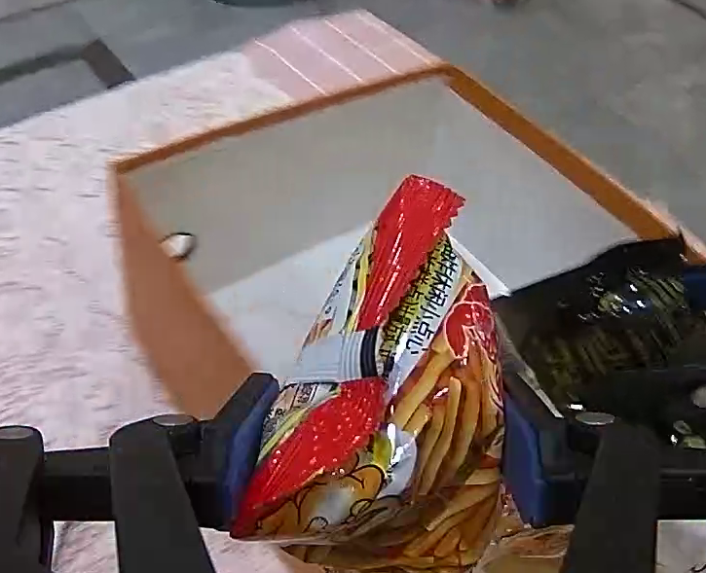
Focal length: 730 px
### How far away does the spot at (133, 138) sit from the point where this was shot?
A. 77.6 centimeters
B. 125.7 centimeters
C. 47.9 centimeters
C.

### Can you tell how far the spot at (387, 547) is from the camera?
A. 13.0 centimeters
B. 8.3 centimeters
A.

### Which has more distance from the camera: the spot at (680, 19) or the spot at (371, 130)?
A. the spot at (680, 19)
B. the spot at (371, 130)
A.

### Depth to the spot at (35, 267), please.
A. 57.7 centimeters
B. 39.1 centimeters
B.

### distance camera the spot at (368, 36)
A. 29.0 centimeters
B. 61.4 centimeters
B.

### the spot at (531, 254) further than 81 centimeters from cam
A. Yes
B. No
B.

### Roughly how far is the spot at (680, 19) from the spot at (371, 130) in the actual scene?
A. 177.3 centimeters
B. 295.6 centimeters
A.

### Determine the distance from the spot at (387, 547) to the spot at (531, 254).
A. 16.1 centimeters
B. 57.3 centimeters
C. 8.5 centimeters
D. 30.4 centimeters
D.

